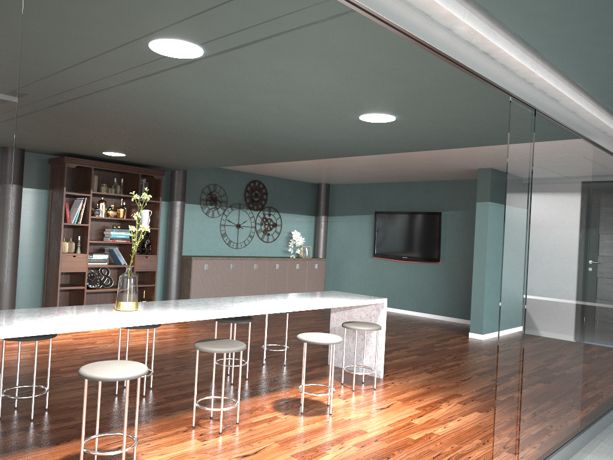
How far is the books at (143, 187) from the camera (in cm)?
713.0
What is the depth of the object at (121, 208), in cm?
687.6
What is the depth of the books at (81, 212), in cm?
651.8
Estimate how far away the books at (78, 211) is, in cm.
649.9
